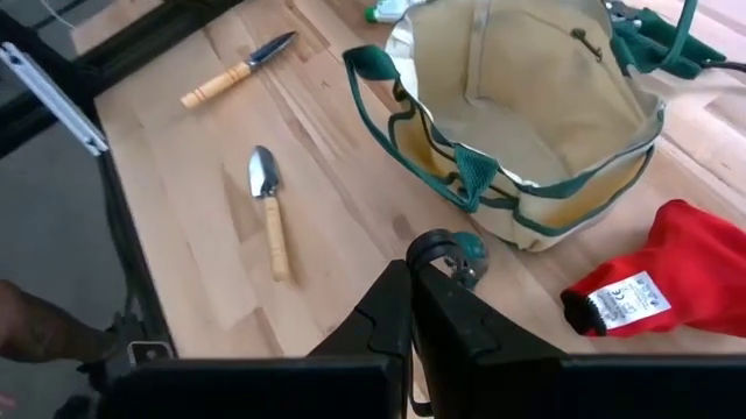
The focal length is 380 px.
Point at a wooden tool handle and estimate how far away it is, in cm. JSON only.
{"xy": [239, 71], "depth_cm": 48.6}
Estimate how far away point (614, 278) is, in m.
0.251
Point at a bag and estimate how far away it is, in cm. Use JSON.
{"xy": [525, 128], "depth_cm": 37.7}
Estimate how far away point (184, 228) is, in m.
0.425
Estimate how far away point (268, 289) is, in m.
0.374
